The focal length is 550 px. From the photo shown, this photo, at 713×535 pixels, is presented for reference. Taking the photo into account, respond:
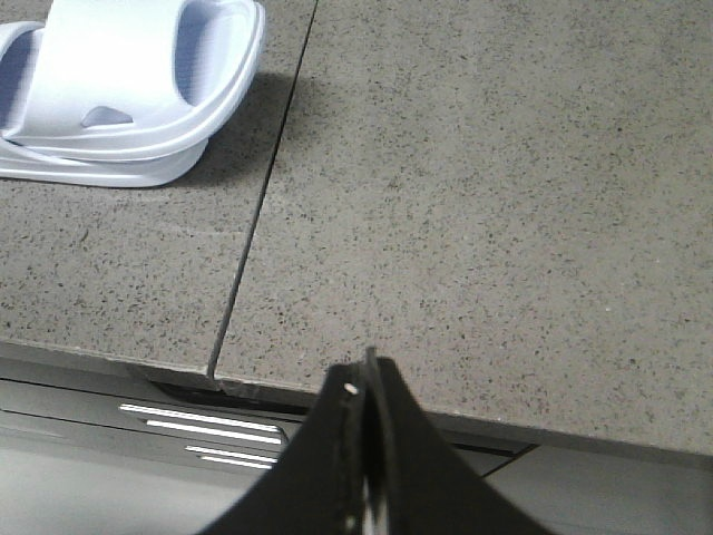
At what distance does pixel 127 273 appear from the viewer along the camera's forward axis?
1.097 feet

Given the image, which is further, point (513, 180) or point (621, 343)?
point (513, 180)

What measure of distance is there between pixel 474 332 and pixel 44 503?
1021 millimetres

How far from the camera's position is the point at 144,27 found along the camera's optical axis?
1.018 feet

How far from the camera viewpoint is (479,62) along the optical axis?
42.2 cm

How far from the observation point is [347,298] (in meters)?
0.33

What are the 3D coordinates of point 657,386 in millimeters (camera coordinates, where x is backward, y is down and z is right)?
(-300, 71, 165)

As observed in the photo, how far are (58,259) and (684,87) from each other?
45.0 centimetres

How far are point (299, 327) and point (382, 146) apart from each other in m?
0.14

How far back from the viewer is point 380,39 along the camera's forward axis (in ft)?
1.43

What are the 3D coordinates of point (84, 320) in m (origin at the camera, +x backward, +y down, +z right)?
(-0.320, 0.038, -0.155)

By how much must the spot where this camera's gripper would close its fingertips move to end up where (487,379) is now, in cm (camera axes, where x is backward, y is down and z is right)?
(-18.6, 3.7, 7.1)

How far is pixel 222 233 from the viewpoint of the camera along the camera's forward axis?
0.35m

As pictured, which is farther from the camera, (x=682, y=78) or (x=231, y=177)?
(x=682, y=78)

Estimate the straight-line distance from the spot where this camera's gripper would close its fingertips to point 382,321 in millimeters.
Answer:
204

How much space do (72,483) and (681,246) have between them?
107.7 cm

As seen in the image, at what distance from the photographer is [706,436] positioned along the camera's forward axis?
0.943 ft

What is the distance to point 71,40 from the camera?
30.7 centimetres

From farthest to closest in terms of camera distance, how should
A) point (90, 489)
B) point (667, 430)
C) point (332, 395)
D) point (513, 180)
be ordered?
point (90, 489), point (513, 180), point (667, 430), point (332, 395)

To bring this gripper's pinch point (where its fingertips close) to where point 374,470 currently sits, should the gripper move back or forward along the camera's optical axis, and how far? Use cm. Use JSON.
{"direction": "back", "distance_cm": 2.4}

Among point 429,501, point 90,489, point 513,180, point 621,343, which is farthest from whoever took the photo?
point 90,489

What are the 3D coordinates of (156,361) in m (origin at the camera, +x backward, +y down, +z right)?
(-0.308, 0.060, -0.110)

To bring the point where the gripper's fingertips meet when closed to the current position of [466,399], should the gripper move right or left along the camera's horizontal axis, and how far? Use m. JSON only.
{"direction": "right", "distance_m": 0.058}

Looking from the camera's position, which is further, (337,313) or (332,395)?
(337,313)

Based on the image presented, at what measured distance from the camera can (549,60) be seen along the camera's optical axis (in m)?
0.42

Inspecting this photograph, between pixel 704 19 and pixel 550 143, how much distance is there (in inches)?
7.71
